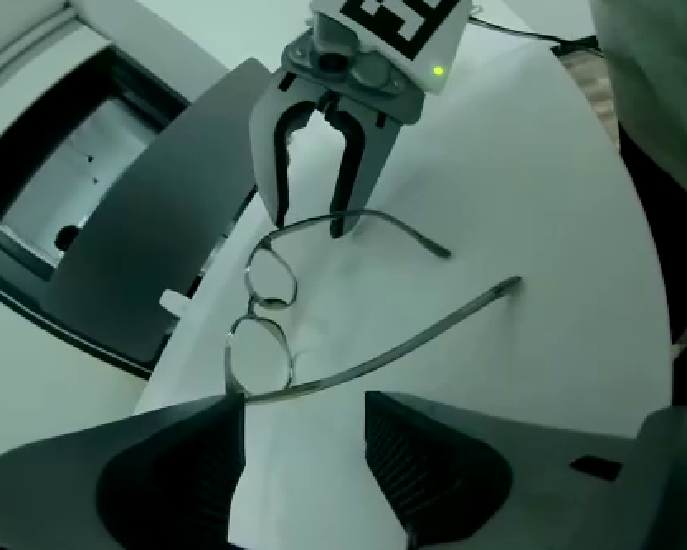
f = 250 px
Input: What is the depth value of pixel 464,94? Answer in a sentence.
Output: From the lens, pixel 464,94 is about 224 mm away.
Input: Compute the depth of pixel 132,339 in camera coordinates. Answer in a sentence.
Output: The distance between the lens and pixel 132,339 is 365 mm.
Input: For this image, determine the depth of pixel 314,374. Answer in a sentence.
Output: From where the picture was taken, pixel 314,374 is about 157 mm away.
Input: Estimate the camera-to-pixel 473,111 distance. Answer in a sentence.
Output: Seen from the camera, pixel 473,111 lies at a depth of 200 mm.
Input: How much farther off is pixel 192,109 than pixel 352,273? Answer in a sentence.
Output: With pixel 352,273 set to zero depth, pixel 192,109 sits at 251 mm.
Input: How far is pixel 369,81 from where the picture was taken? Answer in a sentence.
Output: In camera coordinates, pixel 369,81 has a depth of 141 mm.
